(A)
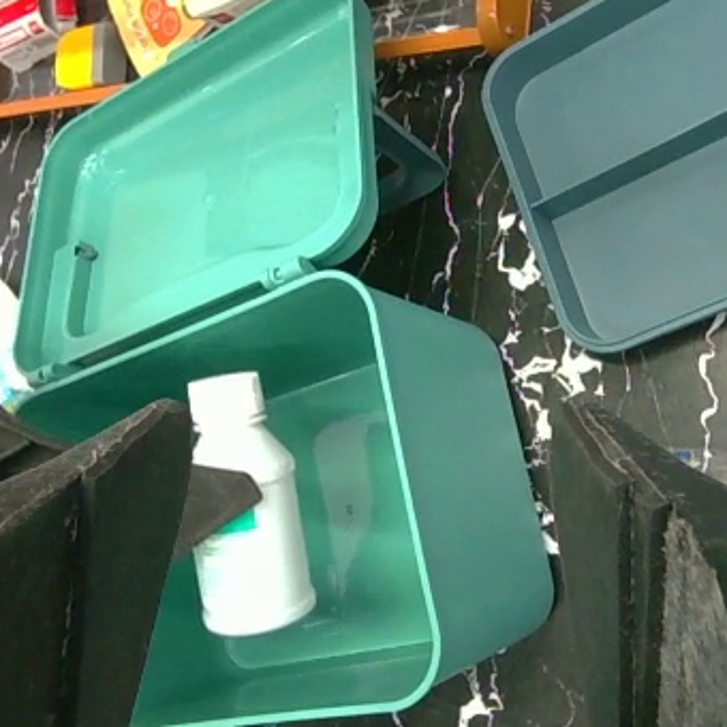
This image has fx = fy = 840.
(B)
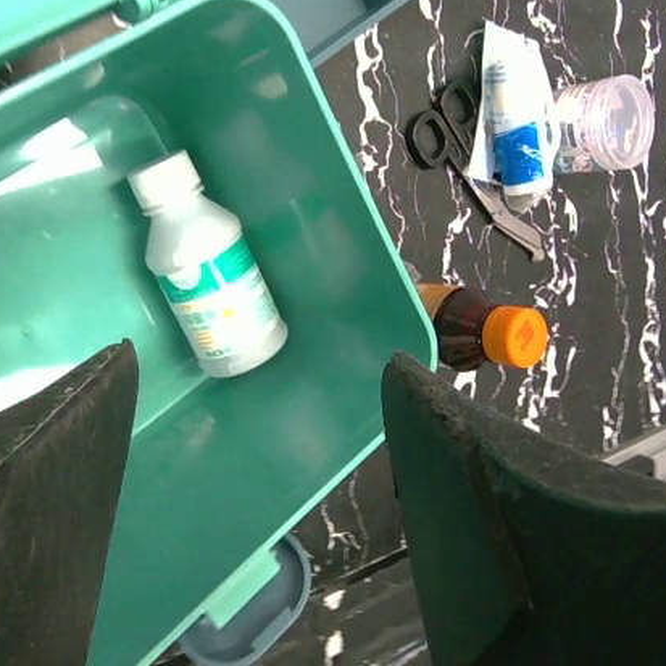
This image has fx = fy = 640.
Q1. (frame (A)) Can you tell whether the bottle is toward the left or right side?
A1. left

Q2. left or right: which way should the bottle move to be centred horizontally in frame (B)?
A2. right

